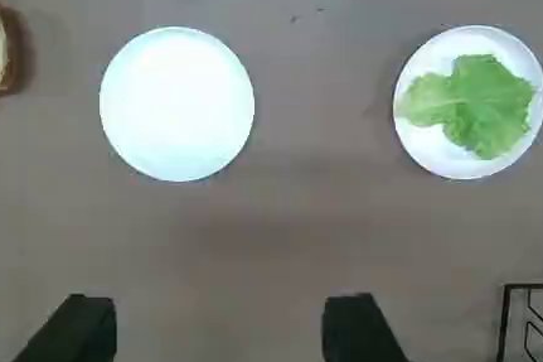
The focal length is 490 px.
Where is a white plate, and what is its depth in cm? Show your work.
Position in the image: (444, 158)
Edges: (469, 25), (469, 178)
Size in the image = 178 − 25 = 153 px
Real size ≈ 18.5 cm
Depth = focal length × real size / size in the image = 490 × 18.5 / 153 = 59.2 cm
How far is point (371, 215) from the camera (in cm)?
62.7
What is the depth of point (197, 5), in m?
0.581
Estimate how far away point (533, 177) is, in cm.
61.7
